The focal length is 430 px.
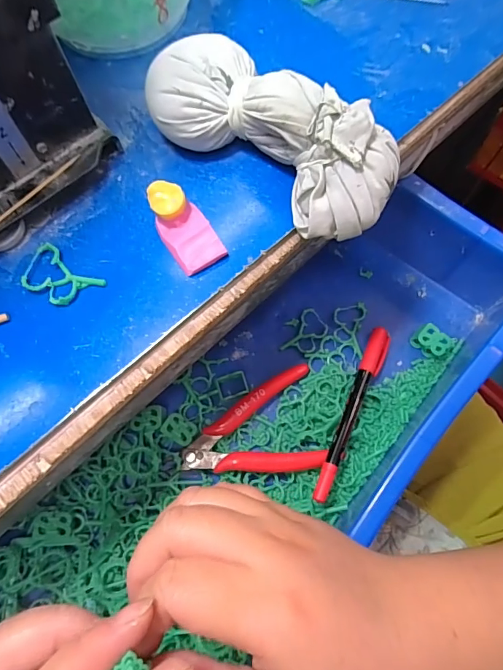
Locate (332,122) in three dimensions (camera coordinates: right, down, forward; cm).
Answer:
(3.7, -9.7, 19.5)

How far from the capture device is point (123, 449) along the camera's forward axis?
0.314 m

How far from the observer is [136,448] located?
1.005 ft

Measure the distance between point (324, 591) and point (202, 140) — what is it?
0.695 ft

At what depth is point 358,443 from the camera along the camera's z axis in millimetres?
318

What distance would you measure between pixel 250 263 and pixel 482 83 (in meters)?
0.191

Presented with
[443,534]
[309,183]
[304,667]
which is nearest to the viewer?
[304,667]

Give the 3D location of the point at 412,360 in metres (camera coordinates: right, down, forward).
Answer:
(0.127, 0.020, 0.338)

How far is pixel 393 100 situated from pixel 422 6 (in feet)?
0.274

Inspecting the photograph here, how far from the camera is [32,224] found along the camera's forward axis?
0.232m

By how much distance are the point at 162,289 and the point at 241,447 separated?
155 mm

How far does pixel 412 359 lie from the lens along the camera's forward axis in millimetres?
338

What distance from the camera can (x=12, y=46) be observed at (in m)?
0.173

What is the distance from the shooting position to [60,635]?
5.32 inches

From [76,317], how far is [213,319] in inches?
2.67

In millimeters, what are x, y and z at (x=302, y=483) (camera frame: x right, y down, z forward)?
(37, 108, 312)

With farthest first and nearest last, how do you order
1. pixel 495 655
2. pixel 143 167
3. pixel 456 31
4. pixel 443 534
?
pixel 443 534 → pixel 456 31 → pixel 143 167 → pixel 495 655

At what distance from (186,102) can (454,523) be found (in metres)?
0.333

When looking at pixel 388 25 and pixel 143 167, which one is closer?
pixel 143 167

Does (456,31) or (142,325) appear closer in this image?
(142,325)

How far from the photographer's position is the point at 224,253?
0.218 m

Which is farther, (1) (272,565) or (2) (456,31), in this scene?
(2) (456,31)

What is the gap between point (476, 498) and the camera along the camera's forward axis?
1.069 ft
